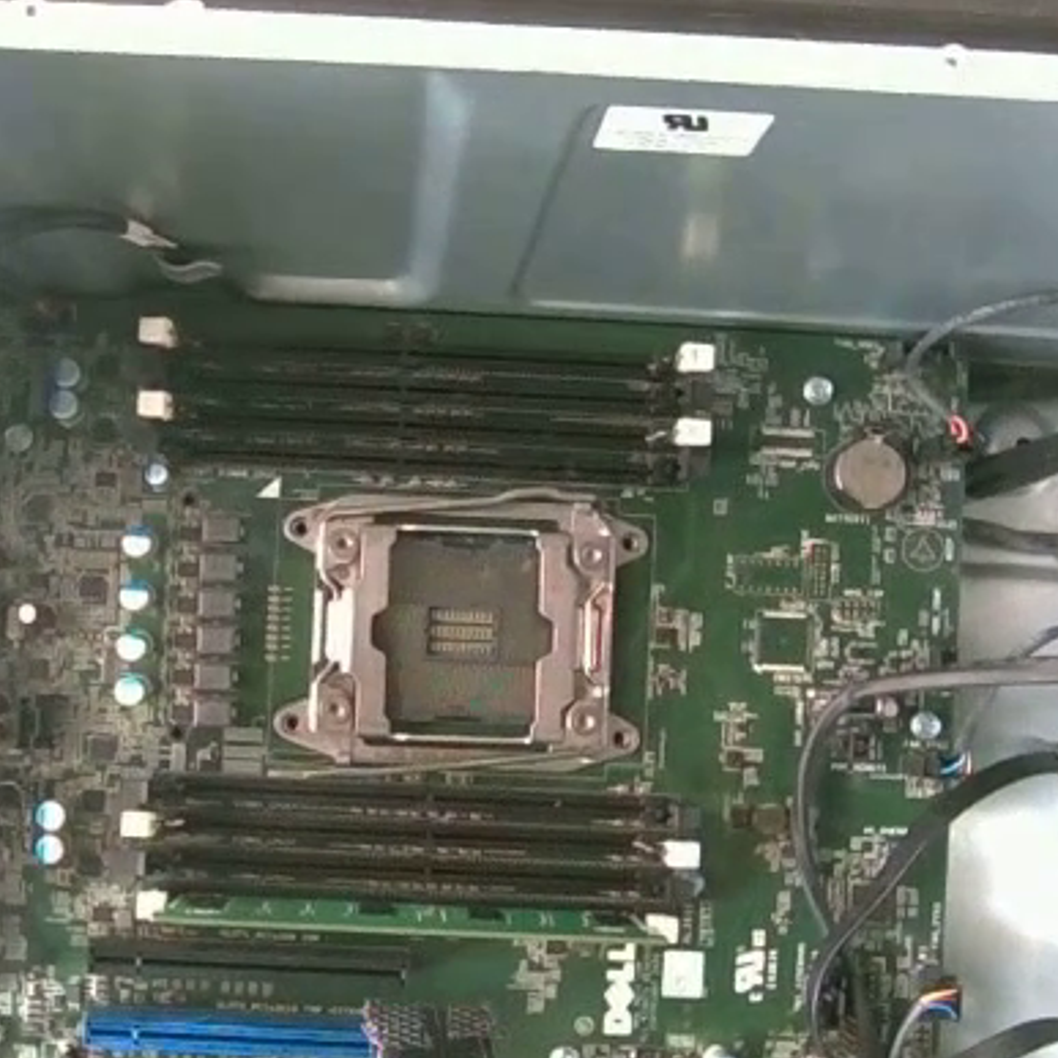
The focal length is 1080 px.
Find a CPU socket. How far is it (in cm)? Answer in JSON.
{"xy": [466, 613], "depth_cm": 30.7}
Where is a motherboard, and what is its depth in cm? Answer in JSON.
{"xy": [397, 649], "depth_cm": 30.6}
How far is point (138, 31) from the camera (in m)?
0.16
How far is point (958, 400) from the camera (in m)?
0.31
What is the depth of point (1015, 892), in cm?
32.5
